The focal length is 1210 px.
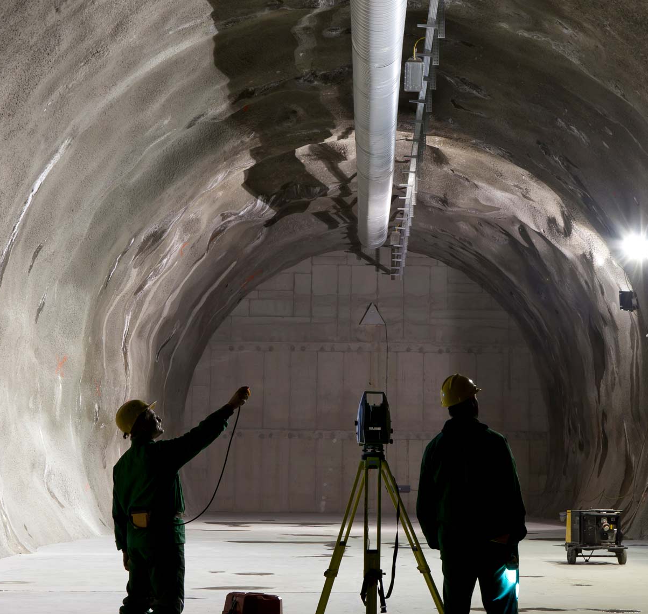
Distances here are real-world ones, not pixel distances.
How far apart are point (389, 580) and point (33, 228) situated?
550 cm

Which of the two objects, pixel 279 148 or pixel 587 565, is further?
pixel 279 148

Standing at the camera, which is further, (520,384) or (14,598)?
(520,384)

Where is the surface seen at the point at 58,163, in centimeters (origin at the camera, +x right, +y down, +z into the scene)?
(-273, -148, 1256)

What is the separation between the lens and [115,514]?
587 centimetres

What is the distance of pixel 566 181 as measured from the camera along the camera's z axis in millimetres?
16128

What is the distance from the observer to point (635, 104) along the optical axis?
1213cm

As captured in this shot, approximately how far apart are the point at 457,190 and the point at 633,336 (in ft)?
12.7

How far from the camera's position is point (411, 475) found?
2660 centimetres

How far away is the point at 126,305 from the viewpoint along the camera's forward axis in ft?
60.8

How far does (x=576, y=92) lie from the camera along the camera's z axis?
12.9m

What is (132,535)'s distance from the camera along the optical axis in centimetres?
565

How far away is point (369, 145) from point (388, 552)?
4864 mm

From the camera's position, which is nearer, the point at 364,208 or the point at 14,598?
the point at 14,598

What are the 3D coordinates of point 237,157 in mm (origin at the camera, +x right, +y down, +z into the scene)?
(-1197, -2063, 16789)

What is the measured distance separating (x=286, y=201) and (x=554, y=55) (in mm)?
8731

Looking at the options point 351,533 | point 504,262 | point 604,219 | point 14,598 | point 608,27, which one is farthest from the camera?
point 504,262

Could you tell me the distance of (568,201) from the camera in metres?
17.1

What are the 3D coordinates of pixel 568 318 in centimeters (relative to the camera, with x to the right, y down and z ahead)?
(439, 21, 2159)

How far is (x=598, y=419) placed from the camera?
2144 centimetres

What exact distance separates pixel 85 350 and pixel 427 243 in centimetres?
1027

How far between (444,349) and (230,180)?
34.0ft

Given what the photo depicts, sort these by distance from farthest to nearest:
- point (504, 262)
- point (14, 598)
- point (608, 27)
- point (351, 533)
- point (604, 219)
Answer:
point (504, 262)
point (351, 533)
point (604, 219)
point (608, 27)
point (14, 598)
